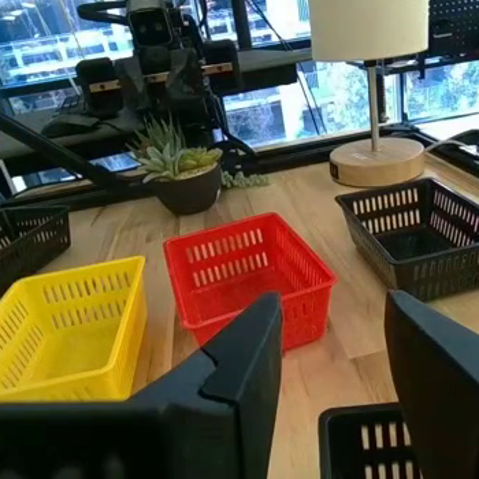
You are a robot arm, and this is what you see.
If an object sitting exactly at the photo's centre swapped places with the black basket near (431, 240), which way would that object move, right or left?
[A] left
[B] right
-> B
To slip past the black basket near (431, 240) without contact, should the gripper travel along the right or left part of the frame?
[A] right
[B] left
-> B
